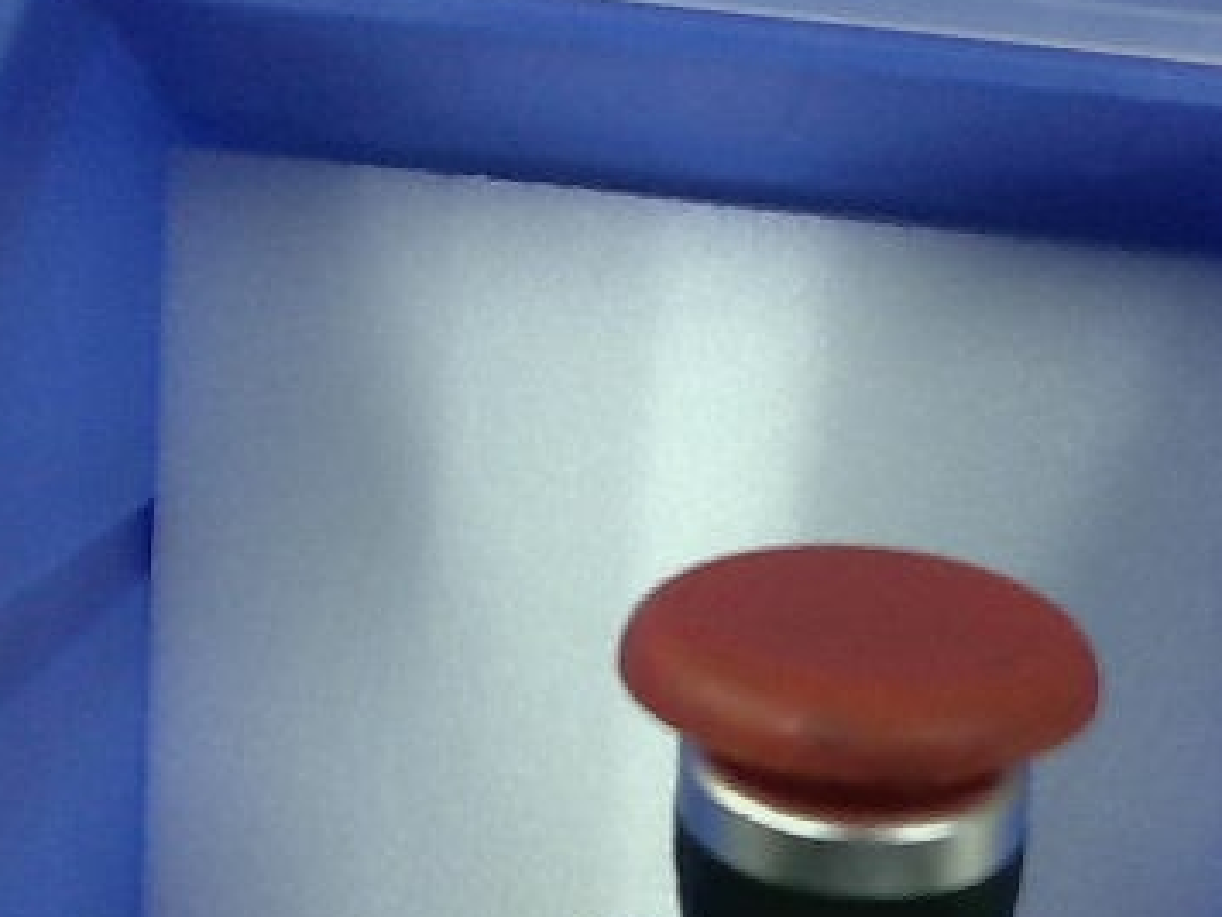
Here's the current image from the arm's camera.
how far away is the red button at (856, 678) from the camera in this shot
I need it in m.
0.131

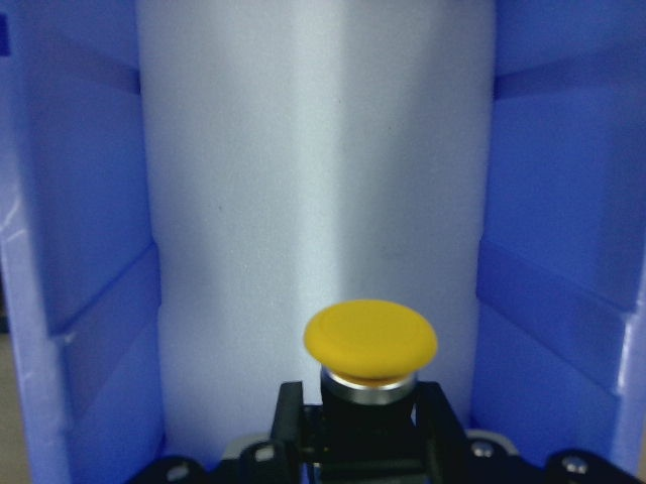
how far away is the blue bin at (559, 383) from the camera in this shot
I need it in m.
0.188

